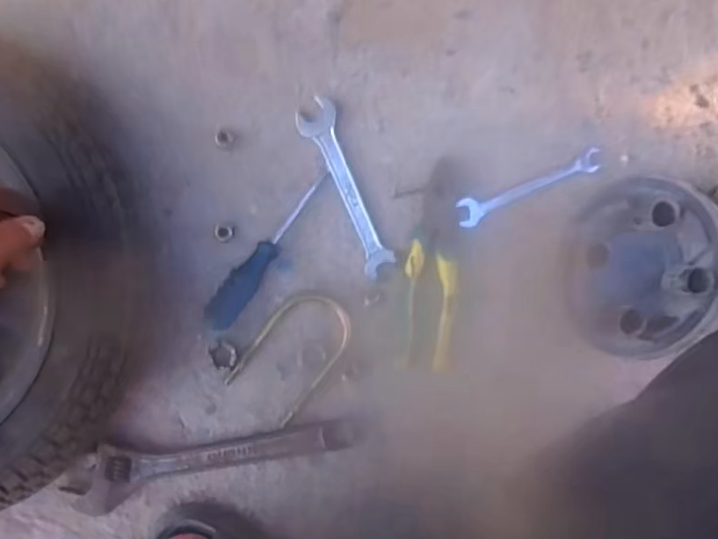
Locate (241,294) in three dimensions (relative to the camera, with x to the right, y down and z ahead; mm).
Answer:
(-113, 26, 558)

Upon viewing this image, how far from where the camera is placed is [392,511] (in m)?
0.59

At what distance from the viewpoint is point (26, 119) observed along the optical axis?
46.8 centimetres

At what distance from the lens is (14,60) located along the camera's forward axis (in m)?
0.48

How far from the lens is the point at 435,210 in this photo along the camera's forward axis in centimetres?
58.3

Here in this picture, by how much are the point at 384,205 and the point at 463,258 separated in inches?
3.55

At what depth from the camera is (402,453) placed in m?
0.59

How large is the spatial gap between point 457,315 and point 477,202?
0.11 metres

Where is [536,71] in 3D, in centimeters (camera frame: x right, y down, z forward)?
(15.9, -17.6, 59.4)

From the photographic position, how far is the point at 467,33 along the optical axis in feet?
1.94

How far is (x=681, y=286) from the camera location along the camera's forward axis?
592mm

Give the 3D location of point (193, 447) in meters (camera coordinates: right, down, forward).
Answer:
(-0.165, 0.177, 0.561)

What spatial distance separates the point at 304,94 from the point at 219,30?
0.318ft

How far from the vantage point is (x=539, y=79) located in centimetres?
59.5

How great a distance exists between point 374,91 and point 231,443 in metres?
0.36

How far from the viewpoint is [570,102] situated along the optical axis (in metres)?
0.60

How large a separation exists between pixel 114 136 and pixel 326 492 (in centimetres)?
40.3

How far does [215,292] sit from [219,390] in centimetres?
9.8
